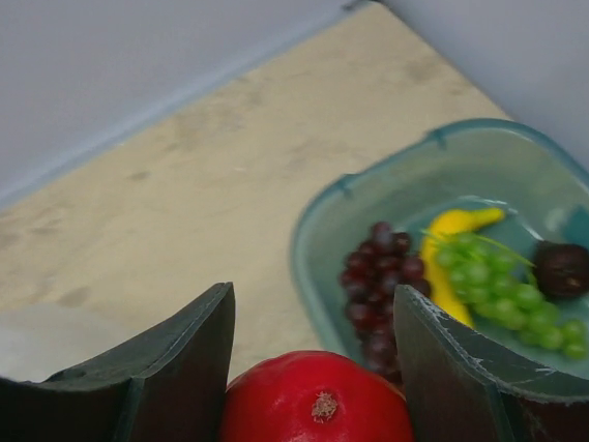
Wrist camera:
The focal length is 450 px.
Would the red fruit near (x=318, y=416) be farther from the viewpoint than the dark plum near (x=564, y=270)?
nope
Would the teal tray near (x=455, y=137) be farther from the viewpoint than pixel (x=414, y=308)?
yep
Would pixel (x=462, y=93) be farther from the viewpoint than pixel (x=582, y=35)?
yep
